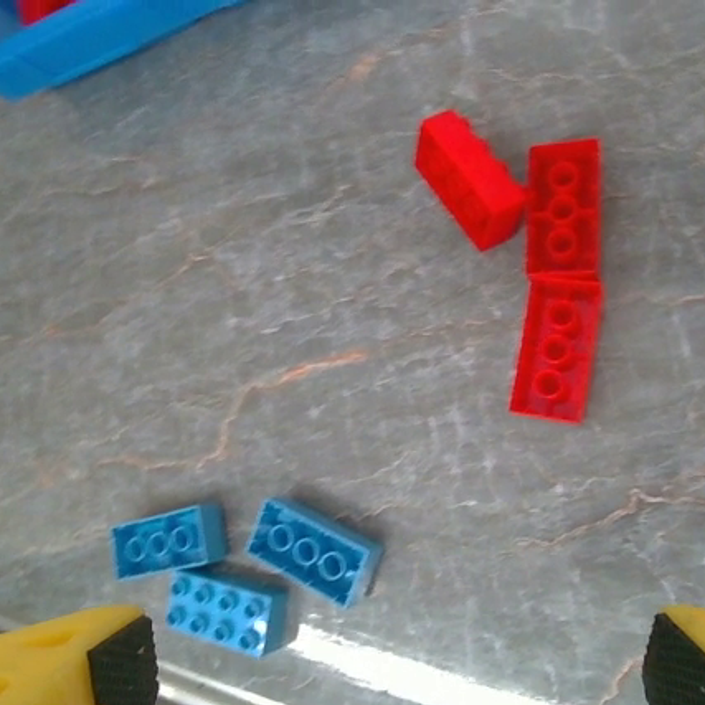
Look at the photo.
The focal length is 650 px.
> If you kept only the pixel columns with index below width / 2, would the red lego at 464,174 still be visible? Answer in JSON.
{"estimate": "no"}
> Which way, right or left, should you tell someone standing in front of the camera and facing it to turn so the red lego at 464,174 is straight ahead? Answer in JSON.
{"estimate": "left"}
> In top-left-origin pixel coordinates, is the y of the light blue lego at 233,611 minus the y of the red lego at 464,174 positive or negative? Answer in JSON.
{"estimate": "positive"}
